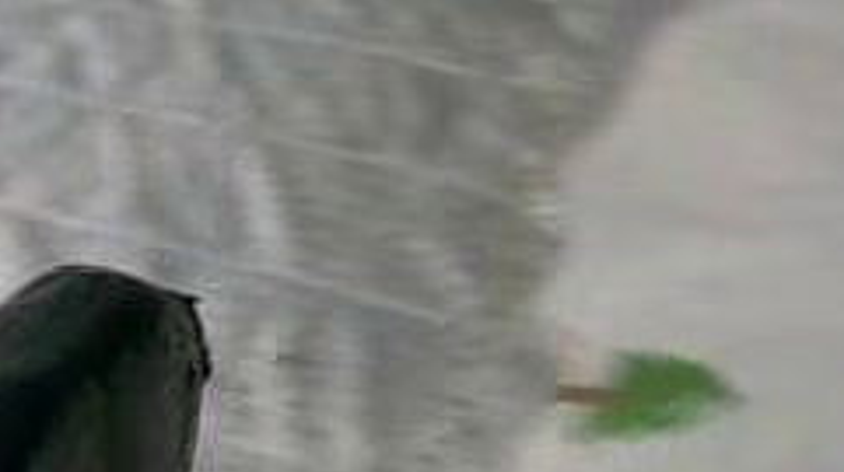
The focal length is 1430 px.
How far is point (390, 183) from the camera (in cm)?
72.2
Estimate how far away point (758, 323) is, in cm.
42.9
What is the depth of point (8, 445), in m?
0.072
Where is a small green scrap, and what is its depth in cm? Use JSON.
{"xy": [663, 389], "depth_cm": 42.4}
